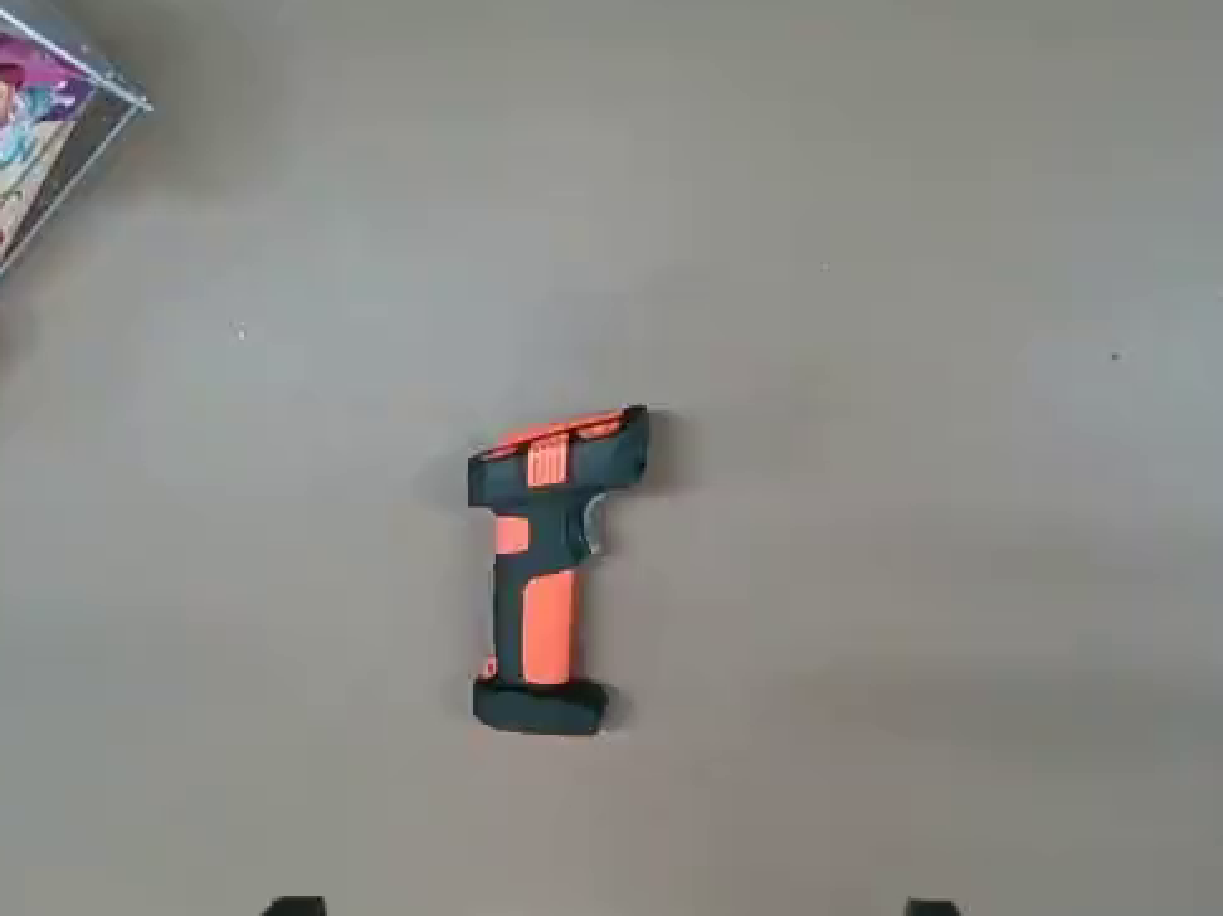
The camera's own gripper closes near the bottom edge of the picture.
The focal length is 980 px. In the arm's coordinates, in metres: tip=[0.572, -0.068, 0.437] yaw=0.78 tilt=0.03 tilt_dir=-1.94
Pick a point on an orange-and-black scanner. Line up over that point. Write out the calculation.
Orange-and-black scanner: at (544, 476)
Where the gripper would land: (690, 583)
Error right in the picture ≈ -0.076 m
Error up in the picture ≈ 0.064 m
Picture right, in the arm's axes = (cos(yaw), sin(yaw)) = (cos(0.78), sin(0.78)) = (0.711, 0.703)
Picture up, in the arm's axes = (-sin(yaw), cos(yaw)) = (-0.703, 0.711)
Move = error right · picture right + error up · picture up = -0.076 · (0.711, 0.703) + 0.064 · (-0.703, 0.711) = (-0.099, -0.008) m
Target = tip + move = (0.572, -0.068) + (-0.099, -0.008) = (0.473, -0.076) m
Length of the move = √((-0.099)² + (-0.008)²) = 0.099 m
Lined up before the move (within 0.02 m)? 0.099 ≥ 0.02, so no
